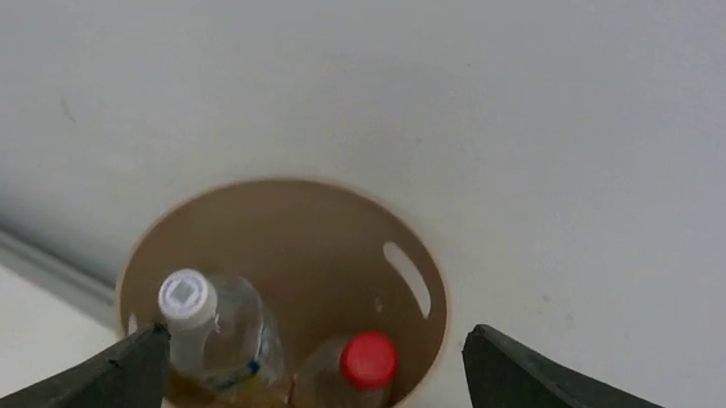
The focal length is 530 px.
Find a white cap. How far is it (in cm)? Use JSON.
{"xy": [188, 301], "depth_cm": 29.7}
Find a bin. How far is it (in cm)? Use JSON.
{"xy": [330, 258], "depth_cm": 39.4}
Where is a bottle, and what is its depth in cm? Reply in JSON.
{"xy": [341, 387], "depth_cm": 31.2}
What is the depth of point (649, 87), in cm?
24.3
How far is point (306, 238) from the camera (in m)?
0.387
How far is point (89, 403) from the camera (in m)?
0.097
